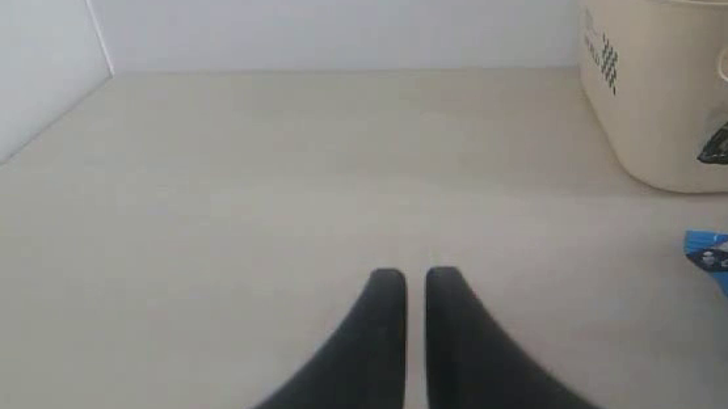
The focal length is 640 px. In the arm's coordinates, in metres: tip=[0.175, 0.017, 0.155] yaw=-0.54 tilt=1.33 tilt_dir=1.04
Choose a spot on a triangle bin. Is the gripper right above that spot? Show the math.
Triangle bin: pixel (657, 77)
Going straight down, the gripper lands: below the image
Error right in the image ≈ 0.145 m
Error up in the image ≈ 0.287 m
Image right, in the arm's axes = (cos(yaw), sin(yaw)) = (cos(-0.54), sin(-0.54)) = (0.858, -0.514)
Image up, in the arm's axes = (-sin(yaw), cos(yaw)) = (0.514, 0.858)
Move = error right × image right + error up × image up = 0.145 × (0.858, -0.514) + 0.287 × (0.514, 0.858) = (0.272, 0.172) m
New position = tip + move = (0.175, 0.017) + (0.272, 0.172) = (0.447, 0.189) m
Length of the move = √(0.272² + 0.172²) = 0.322 m
Lined up (within 0.02 m)? 0.322 ≥ 0.02, so no
